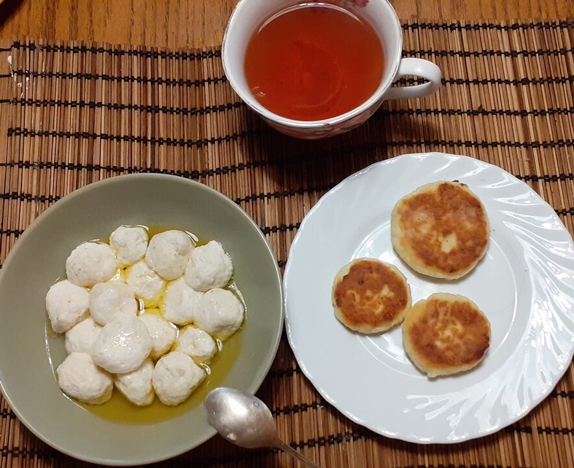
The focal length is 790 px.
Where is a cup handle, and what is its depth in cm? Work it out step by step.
Location: (417, 71)
Opposite edges: (384, 96), (438, 67)
Span in the image = √((438 − 384)² + (96 − 67)²) = 61 px
True span ≈ 3.8 cm
Depth = focal length × true span ÷ span in the image = 790 × 3.8 ÷ 61 = 49.2 cm
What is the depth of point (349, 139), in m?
0.560
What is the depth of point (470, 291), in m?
0.531
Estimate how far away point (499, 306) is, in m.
0.528
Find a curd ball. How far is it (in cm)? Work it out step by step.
Location: (122, 345)
Opposite edges: (97, 364), (145, 325)
Span in the image = √((145 − 97)² + (364 − 325)²) = 62 px
True span ≈ 3.9 cm
Depth = focal length × true span ÷ span in the image = 790 × 3.9 ÷ 62 = 49.7 cm
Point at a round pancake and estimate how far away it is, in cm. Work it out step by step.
Location: (440, 229)
Opposite edges: (393, 211), (486, 247)
Span in the image = √((486 − 393)² + (247 − 211)²) = 100 px
True span ≈ 6.6 cm
Depth = focal length × true span ÷ span in the image = 790 × 6.6 ÷ 100 = 52.1 cm
